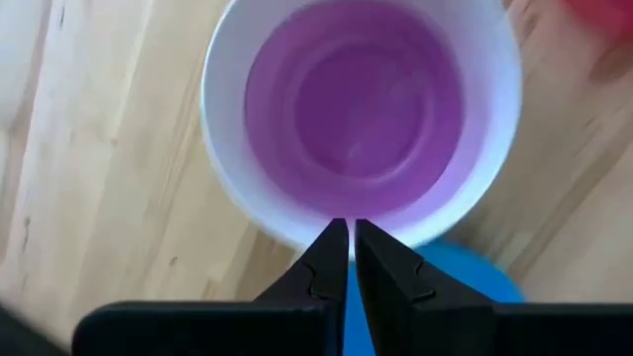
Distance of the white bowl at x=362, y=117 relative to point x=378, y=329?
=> 0.162 m
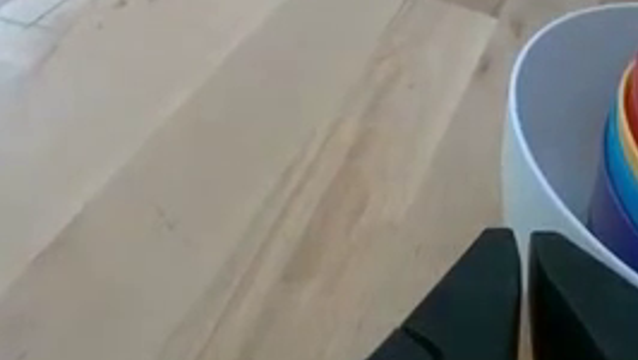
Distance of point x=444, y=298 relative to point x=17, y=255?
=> 0.188 m
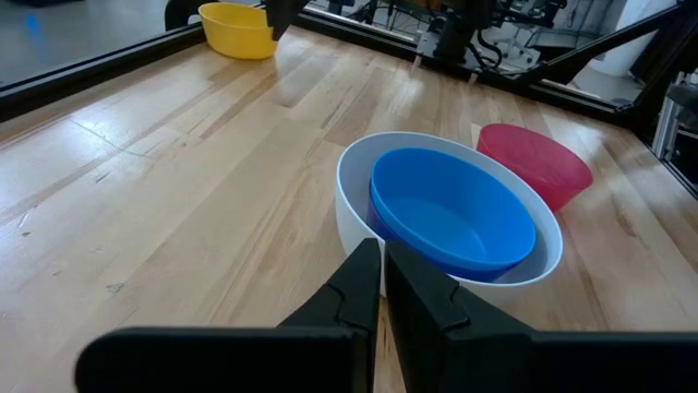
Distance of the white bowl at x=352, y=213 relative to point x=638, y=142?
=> 0.678 m
